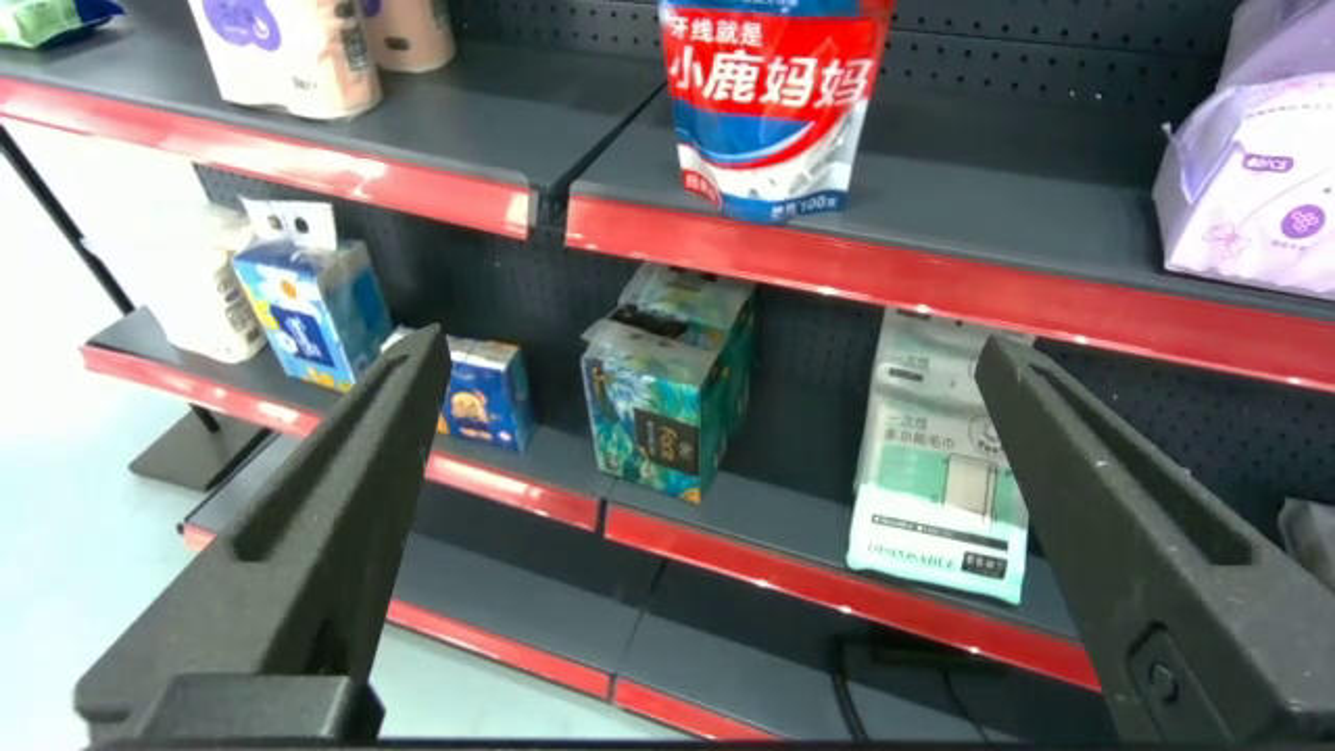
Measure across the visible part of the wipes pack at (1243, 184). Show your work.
Actual size ≈ 12.2 cm
Edges: (1243, 82), (1243, 284)
Size in the image = 284 - 82 = 202 px
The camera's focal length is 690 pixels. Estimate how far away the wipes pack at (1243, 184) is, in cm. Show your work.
Depth = focal length * actual size / size in the image = 690 * 12.2 / 202 = 41.7 cm
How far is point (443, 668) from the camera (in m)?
1.055
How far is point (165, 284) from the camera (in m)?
0.856
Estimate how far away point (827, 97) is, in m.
0.430
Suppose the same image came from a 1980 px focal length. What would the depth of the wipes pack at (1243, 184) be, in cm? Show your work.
Depth = focal length * actual size / size in the image = 1980 * 12.2 / 202 = 119.6 cm
